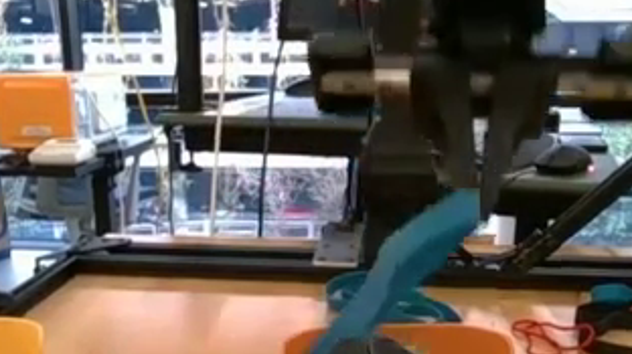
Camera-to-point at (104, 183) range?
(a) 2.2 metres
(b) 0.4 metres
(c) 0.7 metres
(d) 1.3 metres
a
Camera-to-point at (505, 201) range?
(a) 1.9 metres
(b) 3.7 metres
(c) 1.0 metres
c
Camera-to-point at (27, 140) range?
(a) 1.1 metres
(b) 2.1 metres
b
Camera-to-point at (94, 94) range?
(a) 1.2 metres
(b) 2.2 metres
b
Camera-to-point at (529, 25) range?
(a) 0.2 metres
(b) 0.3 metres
b
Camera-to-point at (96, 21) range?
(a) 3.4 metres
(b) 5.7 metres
a
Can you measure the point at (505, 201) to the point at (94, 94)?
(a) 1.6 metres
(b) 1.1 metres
a
